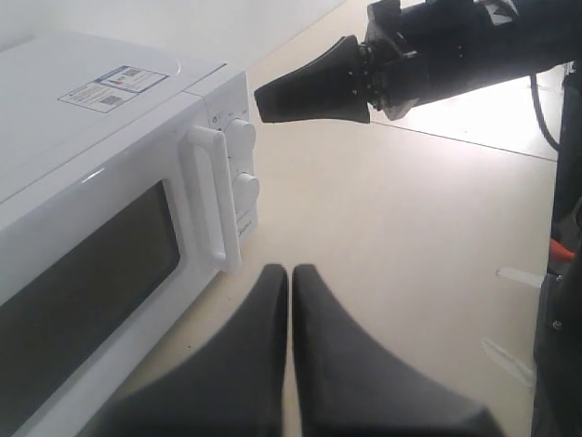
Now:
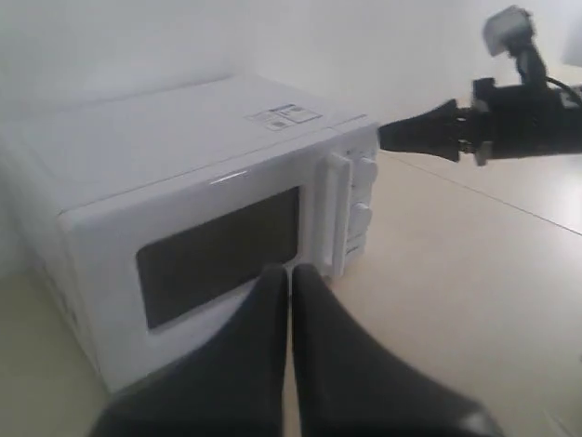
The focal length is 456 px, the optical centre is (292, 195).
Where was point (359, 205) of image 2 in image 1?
[241, 176]
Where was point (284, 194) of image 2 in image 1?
[144, 197]
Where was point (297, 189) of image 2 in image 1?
[161, 184]
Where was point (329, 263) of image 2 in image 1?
[222, 256]
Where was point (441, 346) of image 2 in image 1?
[364, 309]
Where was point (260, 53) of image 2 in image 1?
[64, 0]
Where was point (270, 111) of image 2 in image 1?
[94, 82]
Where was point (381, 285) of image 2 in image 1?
[285, 257]
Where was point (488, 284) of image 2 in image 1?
[391, 222]
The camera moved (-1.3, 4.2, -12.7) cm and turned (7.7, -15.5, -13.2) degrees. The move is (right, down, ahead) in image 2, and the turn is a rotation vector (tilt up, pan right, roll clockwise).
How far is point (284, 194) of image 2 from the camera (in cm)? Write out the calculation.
In image 1: (144, 197)
Lens distortion: small
Corrected for the turn = (144, 197) rotated by (-7.7, 15.5, 13.2) degrees = (267, 238)
Parallax in y = 238 - 194 = 44 px
Pixels from centre = 238 - 195 = 43 px
Depth = (focal length * move down - pixels from centre * move ahead) / parallax = (456 * 4.2 - 43 * (-12.7)) / 44 = (1915.2 - (-546.1)) / 44 = 2461.3 / 44 = 55.9 cm
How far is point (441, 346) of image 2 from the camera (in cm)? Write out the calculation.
In image 1: (364, 309)
Lens distortion: small
Corrected for the turn = (364, 309) rotated by (-7.7, 15.5, 13.2) degrees = (465, 419)
Parallax in y = 419 - 346 = 73 px
Pixels from centre = 419 - 195 = 224 px
Depth = (focal length * move down - pixels from centre * move ahead) / parallax = (456 * 4.2 - 224 * (-12.7)) / 73 = (1915.2 - (-2844.8)) / 73 = 4760 / 73 = 65.2 cm
